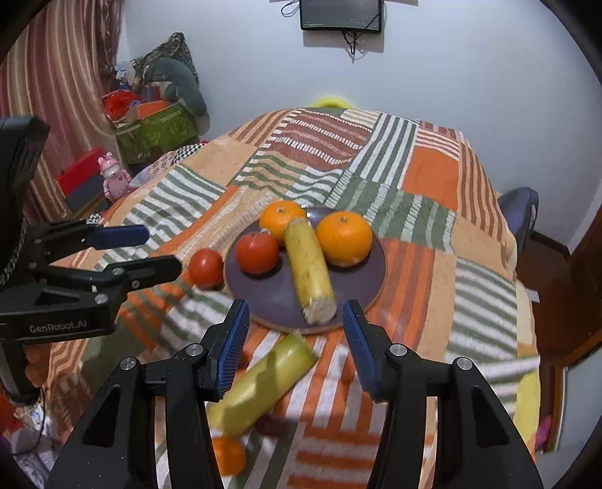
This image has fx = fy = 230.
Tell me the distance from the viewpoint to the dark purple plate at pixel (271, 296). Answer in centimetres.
The camera is 25.0 centimetres from the dark purple plate at pixel (271, 296).
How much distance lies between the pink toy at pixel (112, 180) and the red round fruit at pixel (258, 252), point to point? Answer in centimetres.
About 88.5 centimetres.
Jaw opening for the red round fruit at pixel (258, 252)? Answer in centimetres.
My estimate is 5.0 centimetres.
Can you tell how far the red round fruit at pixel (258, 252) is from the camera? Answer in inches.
Depth: 9.9 inches.
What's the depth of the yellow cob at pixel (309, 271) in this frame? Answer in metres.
0.215 metres.
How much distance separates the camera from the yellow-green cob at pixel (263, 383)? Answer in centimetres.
Maybe 15.9 centimetres.
